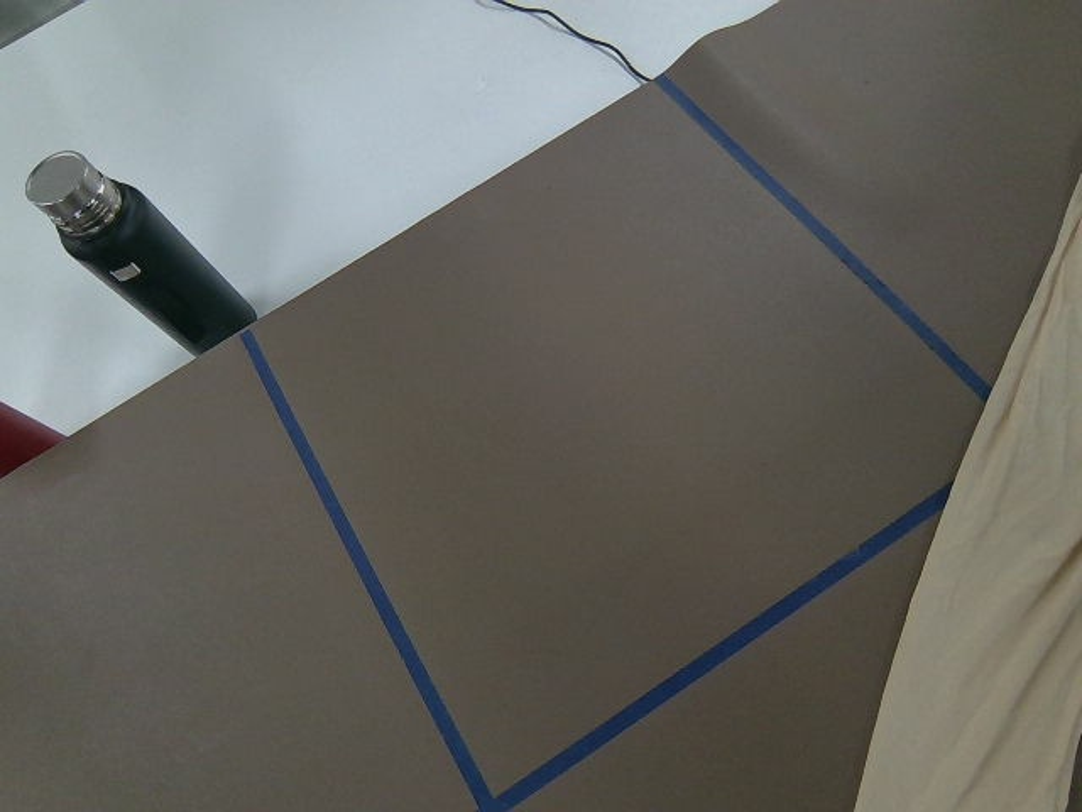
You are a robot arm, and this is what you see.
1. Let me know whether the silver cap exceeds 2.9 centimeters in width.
yes
